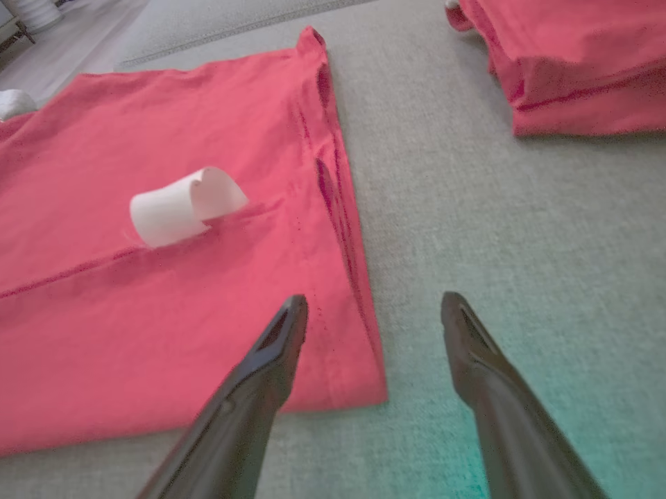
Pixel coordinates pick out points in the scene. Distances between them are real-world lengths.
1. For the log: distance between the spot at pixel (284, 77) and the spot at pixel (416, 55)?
About 83 millimeters, straight-line.
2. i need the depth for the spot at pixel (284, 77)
I'd estimate 222 millimeters.
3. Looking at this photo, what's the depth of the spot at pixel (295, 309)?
98 millimeters or so.
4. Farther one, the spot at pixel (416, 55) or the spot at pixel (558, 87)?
The spot at pixel (416, 55) is deeper.
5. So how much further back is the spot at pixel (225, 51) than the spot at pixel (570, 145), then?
Roughly 154 millimeters.
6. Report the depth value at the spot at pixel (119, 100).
244 millimeters or so.
